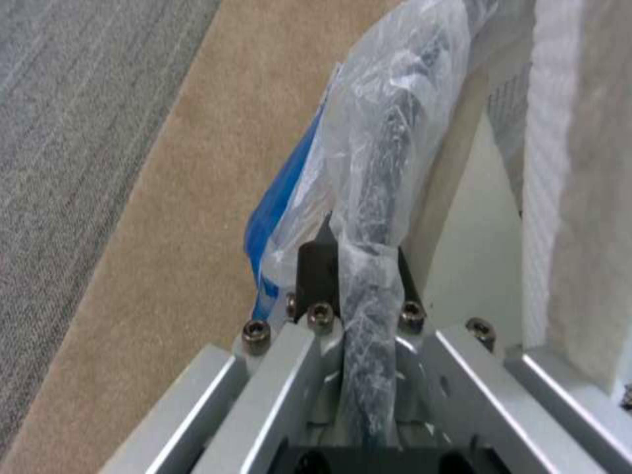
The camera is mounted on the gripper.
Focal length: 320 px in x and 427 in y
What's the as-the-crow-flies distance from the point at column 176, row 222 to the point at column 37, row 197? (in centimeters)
roughly 20.1 centimeters
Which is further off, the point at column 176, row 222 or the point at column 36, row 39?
The point at column 36, row 39 is the more distant one.
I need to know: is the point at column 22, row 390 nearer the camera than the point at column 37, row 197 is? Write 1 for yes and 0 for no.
1
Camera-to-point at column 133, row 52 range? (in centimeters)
Close to 56.0 centimeters.
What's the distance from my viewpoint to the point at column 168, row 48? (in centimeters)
It's about 57.0 centimeters away.
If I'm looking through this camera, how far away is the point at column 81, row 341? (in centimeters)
Looks like 38.7 centimeters.
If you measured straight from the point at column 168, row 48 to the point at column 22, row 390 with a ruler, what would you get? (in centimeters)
Roughly 44.3 centimeters in a straight line.
